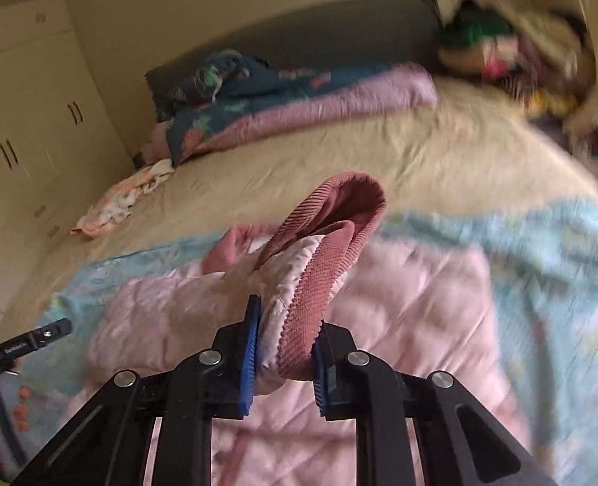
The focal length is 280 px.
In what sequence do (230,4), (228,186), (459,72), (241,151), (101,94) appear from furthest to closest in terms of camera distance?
(101,94)
(230,4)
(459,72)
(241,151)
(228,186)

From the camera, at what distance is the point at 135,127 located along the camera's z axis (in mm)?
2164

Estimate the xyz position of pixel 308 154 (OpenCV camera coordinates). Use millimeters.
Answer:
(31, -264, 803)

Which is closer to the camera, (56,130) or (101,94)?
(56,130)

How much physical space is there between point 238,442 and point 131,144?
113.37 inches

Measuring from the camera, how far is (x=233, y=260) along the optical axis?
0.422 m

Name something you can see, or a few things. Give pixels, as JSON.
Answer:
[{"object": "sleeve cuff", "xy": [321, 263]}]

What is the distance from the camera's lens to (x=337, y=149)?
2.547 ft

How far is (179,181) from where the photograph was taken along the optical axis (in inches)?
40.04

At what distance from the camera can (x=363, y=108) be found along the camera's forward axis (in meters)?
0.936

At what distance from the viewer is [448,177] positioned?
0.508m

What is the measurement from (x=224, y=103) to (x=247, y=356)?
1.333 meters

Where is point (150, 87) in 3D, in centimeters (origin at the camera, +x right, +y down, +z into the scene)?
(-114.8, -121.6, 171.5)

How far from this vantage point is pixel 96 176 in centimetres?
200.8

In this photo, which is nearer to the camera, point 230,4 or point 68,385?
point 68,385

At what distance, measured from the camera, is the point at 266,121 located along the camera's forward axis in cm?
102.7

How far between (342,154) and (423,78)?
56.9cm

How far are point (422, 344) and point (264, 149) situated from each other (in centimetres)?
88.9
